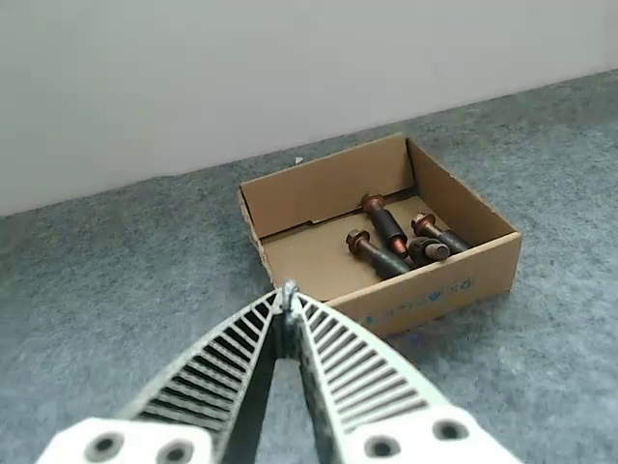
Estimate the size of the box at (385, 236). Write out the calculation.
Physical size ≈ 16.8 cm
Endpoints: (269, 274), (486, 204)
Size in pixels = sqrt((486 - 269)^2 + (274 - 204)^2) = 228 px
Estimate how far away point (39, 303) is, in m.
0.366
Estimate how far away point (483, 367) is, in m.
0.259
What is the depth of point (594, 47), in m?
0.500
